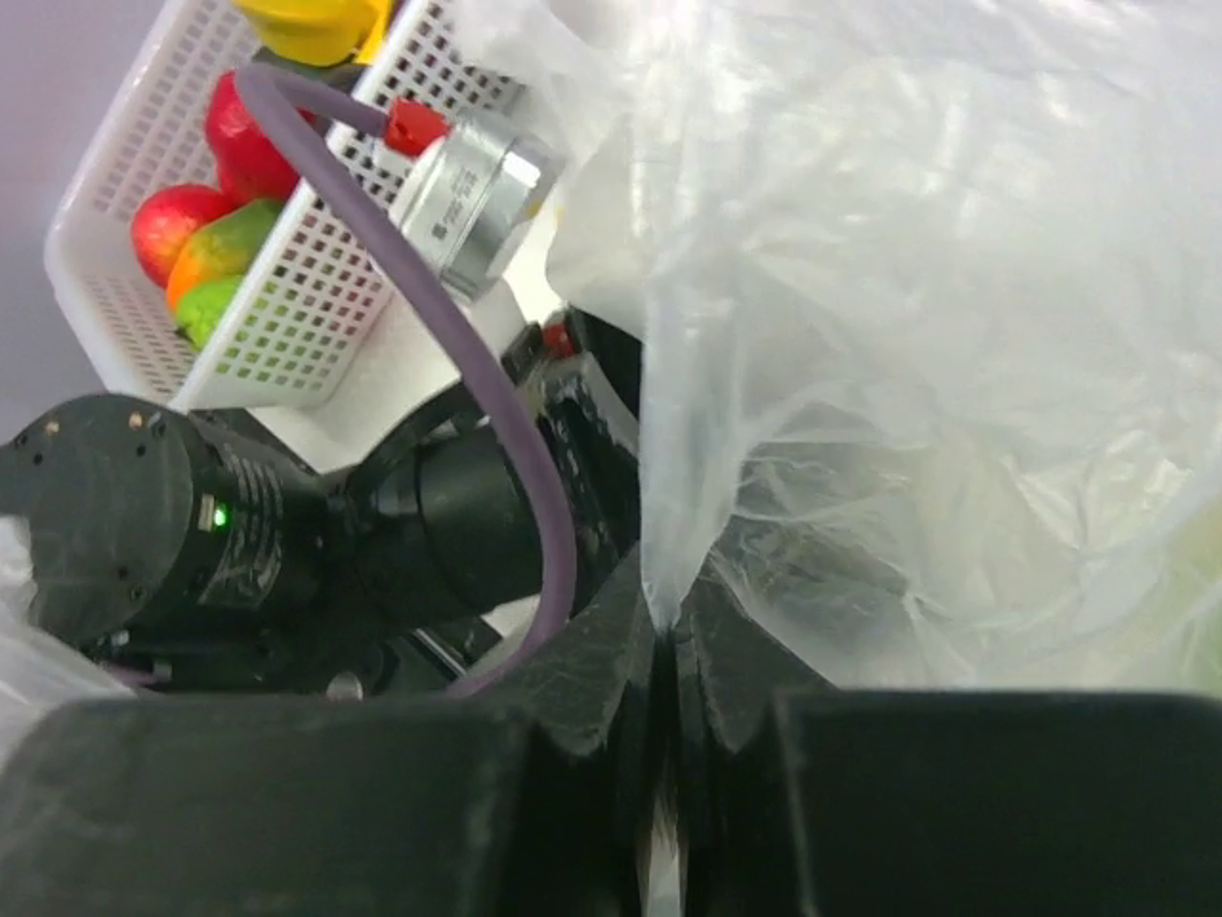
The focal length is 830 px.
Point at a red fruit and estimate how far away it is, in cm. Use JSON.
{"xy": [178, 209], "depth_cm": 54.7}
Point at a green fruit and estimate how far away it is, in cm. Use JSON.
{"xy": [207, 300], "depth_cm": 47.1}
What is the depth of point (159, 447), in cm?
17.8
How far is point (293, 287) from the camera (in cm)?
44.9
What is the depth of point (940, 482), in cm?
27.2
